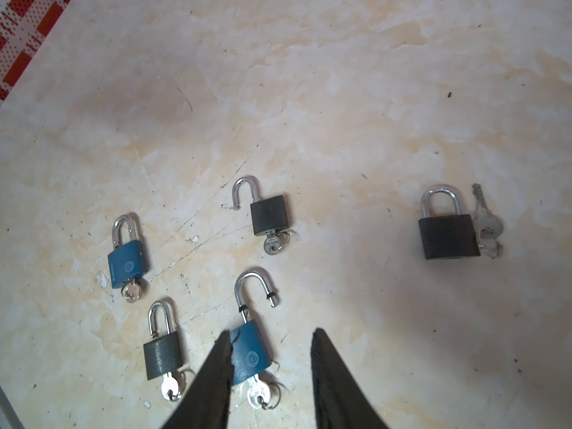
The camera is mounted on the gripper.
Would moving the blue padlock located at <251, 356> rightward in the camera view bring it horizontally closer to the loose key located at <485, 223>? yes
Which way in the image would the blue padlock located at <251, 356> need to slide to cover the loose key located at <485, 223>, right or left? right
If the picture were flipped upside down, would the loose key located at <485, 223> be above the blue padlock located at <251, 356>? no
